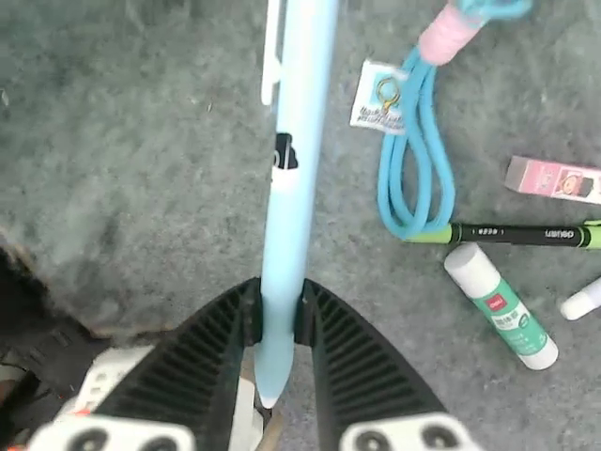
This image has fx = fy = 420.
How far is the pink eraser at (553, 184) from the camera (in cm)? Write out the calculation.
Real size ≈ 1.7 cm
Opposite edges: (551, 197), (557, 163)
Apparent size = √((557 - 551)² + (197 - 163)²) = 35 px
Distance from the camera = focal length · real size / apparent size = 420 · 1.7 / 35 = 20.4 cm
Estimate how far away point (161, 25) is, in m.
0.185
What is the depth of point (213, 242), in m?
0.217
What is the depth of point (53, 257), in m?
0.213
